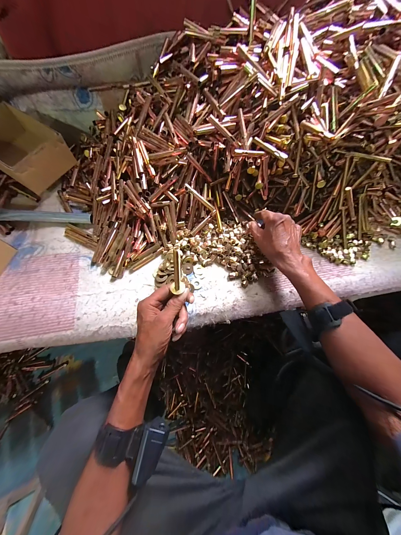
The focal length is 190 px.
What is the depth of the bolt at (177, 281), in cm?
28.8
